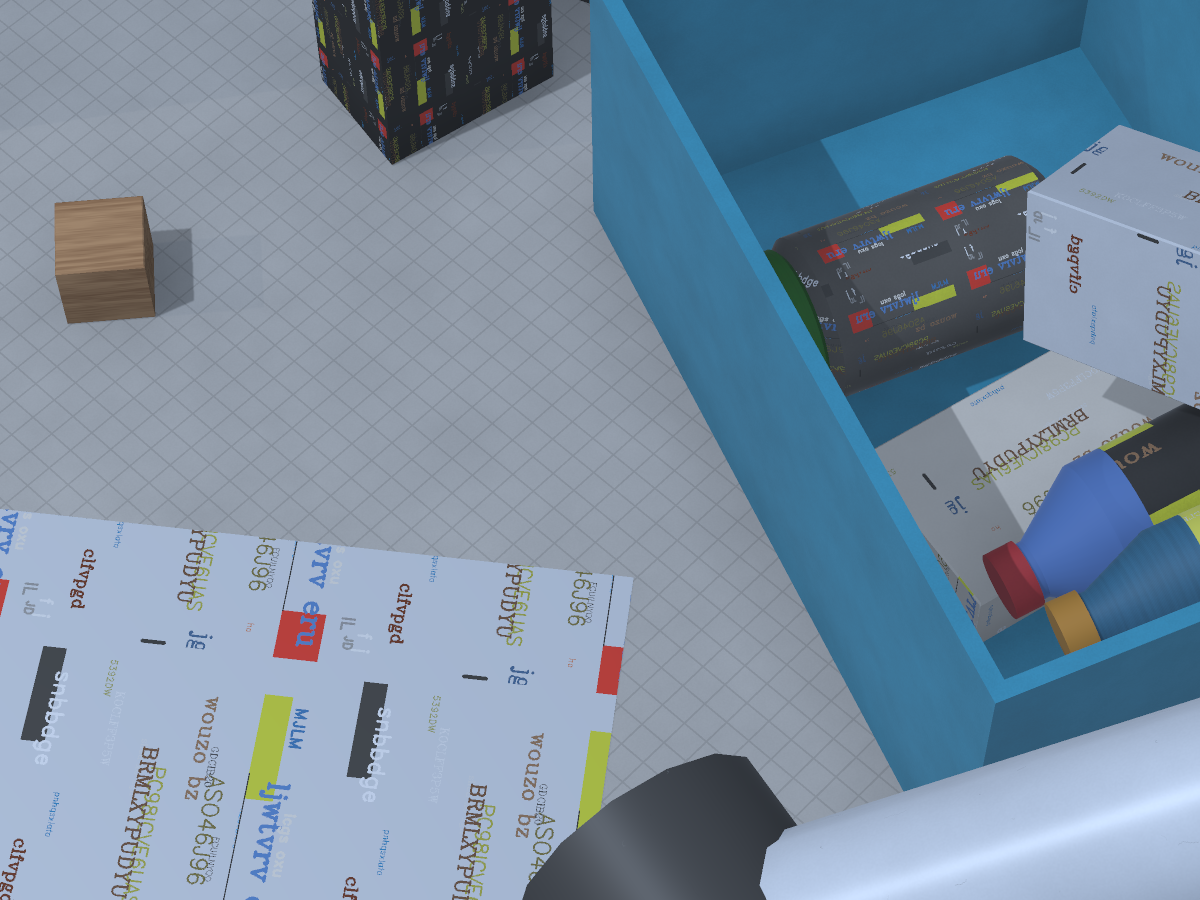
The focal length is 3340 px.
From the camera, how far is the jar at pixel (913, 274), in m? No need to be exact.
1.5 m
Camera-to-point (285, 831) range, in m? No need to be exact.
1.4 m
How far does the camera sit from point (457, 887), in m? No need to be exact.
1.4 m
Give an estimate of the distance between the jar at pixel (913, 274) and the block at pixel (104, 259). (in m) No need to be exact.
0.4 m
Give me the depth of the block at pixel (104, 259). (in m) No need to be exact.
1.5 m
Calculate the distance from the bottle at pixel (1100, 510) to point (456, 393). (in m) No need to be exact.
0.3 m
Does point (97, 520) fall at a range of less than 1 m from the camera? Answer yes or no.
No
I want to know how far the bottle at pixel (1100, 510) is from the camera. (in m) No need to be exact.
1.4 m
